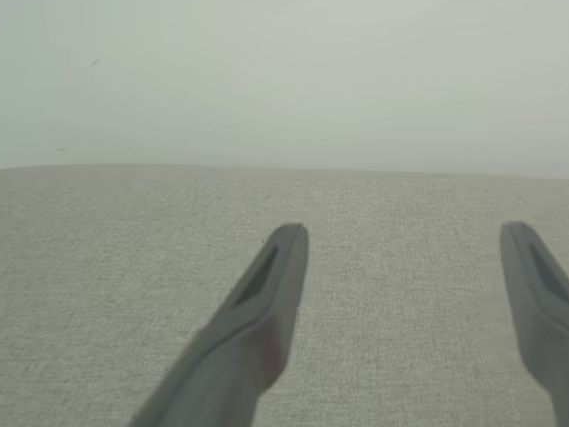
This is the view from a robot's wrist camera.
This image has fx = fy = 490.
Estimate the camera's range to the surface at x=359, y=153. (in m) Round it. Approximately 0.63 m.
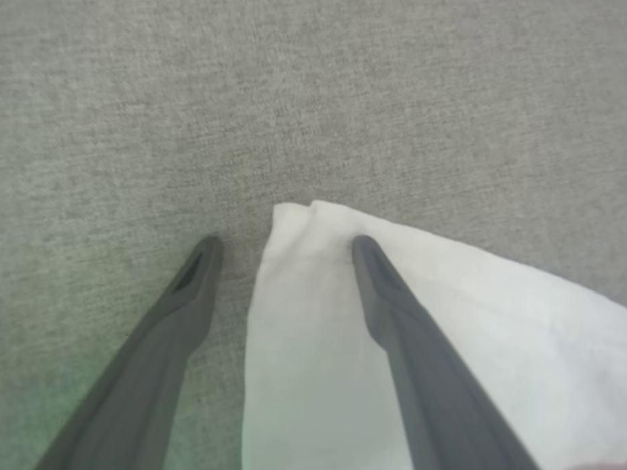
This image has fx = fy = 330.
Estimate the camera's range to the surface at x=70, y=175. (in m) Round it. Approximately 0.09 m.
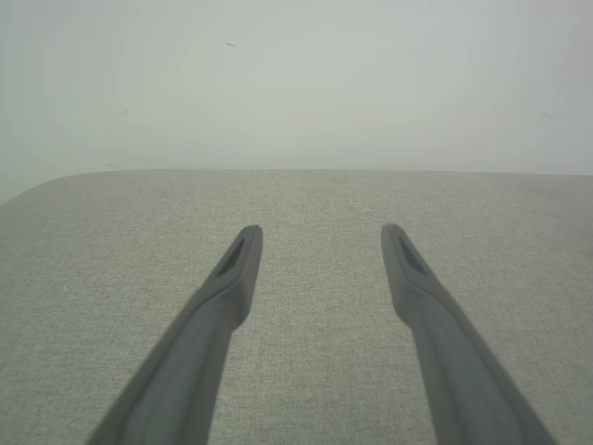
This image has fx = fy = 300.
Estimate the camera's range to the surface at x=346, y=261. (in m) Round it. Approximately 0.28 m.
